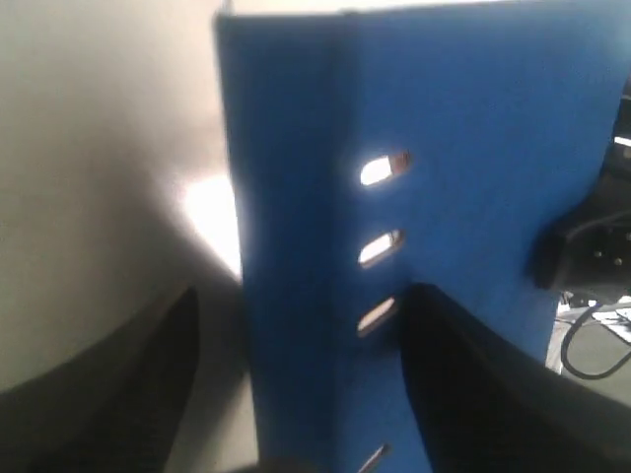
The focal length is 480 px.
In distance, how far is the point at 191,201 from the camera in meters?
0.227

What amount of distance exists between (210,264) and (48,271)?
0.312 feet

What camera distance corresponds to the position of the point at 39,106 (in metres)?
0.151

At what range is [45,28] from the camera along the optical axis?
16.1cm

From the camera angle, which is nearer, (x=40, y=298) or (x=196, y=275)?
(x=40, y=298)

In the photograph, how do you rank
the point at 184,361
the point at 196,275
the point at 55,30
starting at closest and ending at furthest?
the point at 184,361, the point at 55,30, the point at 196,275

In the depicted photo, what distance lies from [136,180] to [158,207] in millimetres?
15

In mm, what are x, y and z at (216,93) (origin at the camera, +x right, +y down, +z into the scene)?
(-57, -72, 288)

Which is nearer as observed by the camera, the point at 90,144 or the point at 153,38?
the point at 90,144

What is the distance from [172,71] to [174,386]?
0.168 meters

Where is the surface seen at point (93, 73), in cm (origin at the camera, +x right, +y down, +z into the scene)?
(-8.1, -5.2, 18.0)

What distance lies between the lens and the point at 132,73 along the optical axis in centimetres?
20.5

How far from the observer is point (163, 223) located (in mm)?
201

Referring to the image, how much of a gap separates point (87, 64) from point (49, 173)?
0.051 metres

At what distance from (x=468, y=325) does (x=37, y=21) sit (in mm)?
159

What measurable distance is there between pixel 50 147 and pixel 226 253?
111 millimetres

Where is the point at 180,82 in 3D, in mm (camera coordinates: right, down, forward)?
(-67, -67, 246)

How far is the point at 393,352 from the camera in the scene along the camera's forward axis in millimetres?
131

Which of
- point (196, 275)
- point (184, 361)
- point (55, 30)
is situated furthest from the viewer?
point (196, 275)

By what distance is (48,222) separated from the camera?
14.3cm

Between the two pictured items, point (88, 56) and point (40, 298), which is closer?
point (40, 298)

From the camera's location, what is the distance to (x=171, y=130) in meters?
0.225

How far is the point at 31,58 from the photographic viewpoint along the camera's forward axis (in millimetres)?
152
